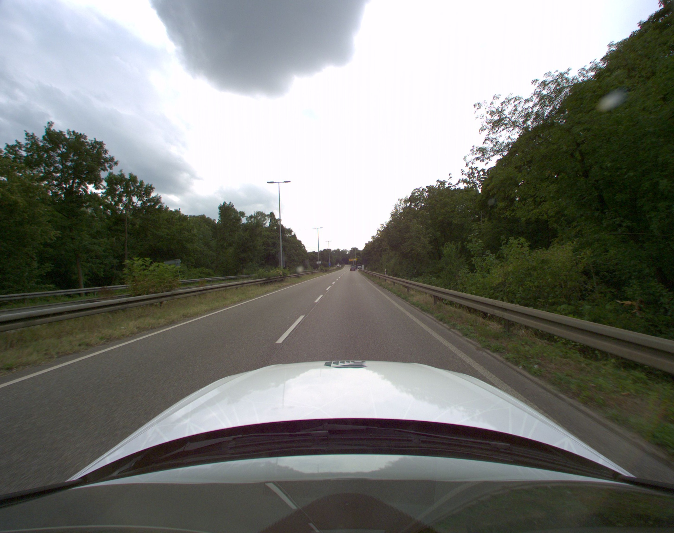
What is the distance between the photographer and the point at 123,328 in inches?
242

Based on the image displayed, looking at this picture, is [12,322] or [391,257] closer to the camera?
[12,322]

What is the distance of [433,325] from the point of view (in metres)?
6.45

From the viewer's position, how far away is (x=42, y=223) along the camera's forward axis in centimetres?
1711

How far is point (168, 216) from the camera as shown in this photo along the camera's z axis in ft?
149

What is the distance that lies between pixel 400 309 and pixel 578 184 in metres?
5.68

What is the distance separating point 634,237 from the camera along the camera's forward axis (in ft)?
19.8

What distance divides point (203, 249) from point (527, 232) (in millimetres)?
65278

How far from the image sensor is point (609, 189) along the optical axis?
21.8ft

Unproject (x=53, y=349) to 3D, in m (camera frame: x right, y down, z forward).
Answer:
(-5.36, 1.55, 4.70)

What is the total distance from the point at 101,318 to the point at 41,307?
3.52ft

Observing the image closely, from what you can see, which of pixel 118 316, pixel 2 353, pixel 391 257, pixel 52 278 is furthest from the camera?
pixel 391 257

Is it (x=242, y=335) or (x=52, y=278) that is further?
(x=52, y=278)

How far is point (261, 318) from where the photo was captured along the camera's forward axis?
7808 mm

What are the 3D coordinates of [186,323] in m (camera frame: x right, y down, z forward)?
(-4.43, 1.64, 7.19)

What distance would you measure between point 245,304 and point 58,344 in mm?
6096

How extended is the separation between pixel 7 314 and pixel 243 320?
15.4ft

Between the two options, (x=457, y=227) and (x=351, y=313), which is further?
(x=457, y=227)

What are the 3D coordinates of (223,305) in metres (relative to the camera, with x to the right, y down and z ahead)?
(-4.84, 1.61, 10.31)

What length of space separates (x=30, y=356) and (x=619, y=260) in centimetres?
1365

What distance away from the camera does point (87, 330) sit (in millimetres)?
5900

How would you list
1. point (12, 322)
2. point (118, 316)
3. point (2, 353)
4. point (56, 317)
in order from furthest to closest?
point (118, 316) → point (56, 317) → point (12, 322) → point (2, 353)

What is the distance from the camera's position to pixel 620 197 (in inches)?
239
